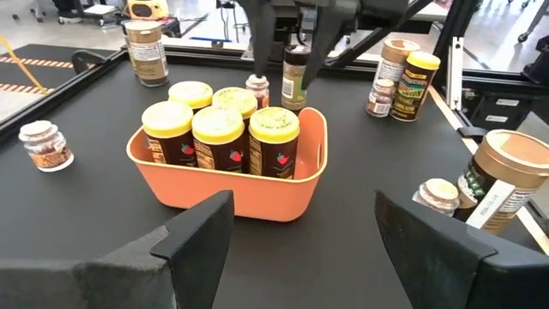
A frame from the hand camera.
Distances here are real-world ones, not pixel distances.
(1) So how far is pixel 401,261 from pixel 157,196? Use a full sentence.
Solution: The real-world distance between pixel 401,261 and pixel 157,196 is approximately 281 millimeters.
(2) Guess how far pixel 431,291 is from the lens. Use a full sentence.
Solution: Pixel 431,291 has a depth from the camera of 72 millimeters.
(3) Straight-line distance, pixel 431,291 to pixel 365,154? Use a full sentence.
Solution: Pixel 431,291 and pixel 365,154 sit about 362 millimeters from each other.
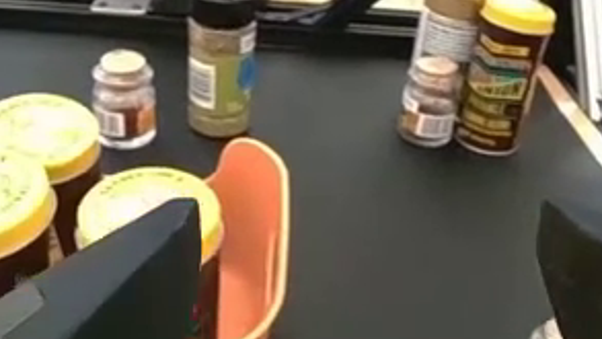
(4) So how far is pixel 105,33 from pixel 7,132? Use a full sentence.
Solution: The real-world distance between pixel 105,33 and pixel 7,132 is approximately 364 millimeters.
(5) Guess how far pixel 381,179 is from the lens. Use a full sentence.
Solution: Pixel 381,179 has a depth from the camera of 458 millimeters.
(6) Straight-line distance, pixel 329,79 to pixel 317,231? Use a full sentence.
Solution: Pixel 329,79 and pixel 317,231 sit about 209 millimeters from each other.
